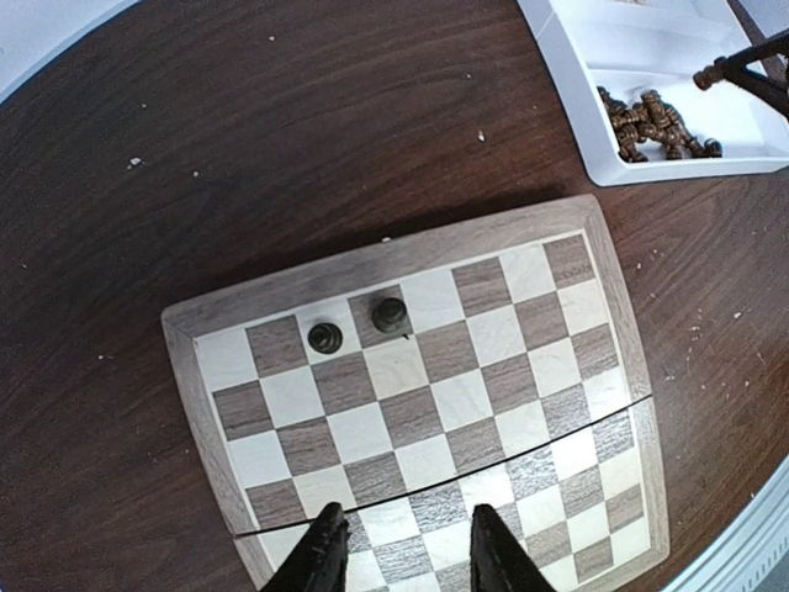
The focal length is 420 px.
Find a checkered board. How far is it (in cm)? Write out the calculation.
Pixel: (502, 364)
Edges: (388, 282), (444, 480)
Size in pixels = √((444 - 388)² + (480 - 282)²) = 206 px
Actual size ≈ 12.0 cm
Distance = focal length × actual size / size in pixels = 420 × 12.0 / 206 = 24.5 cm
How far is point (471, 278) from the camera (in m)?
0.239
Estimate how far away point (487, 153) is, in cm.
27.3
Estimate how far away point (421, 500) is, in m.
0.226
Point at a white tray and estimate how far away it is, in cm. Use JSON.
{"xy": [625, 48], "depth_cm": 29.1}
